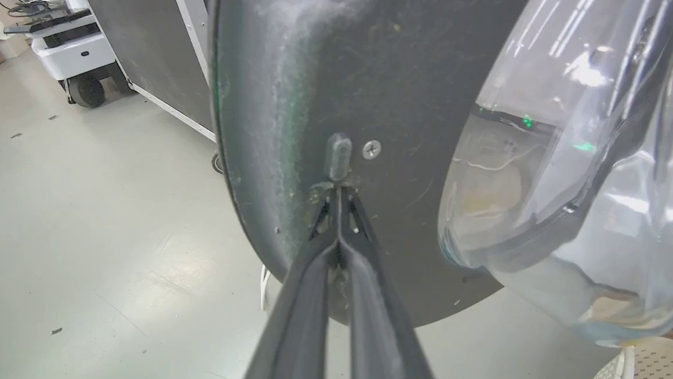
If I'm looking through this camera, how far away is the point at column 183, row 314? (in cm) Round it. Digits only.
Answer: 64
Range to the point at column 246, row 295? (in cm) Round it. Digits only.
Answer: 66
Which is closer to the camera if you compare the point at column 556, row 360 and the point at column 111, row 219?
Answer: point at column 556, row 360
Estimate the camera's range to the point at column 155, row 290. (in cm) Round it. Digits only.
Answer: 70
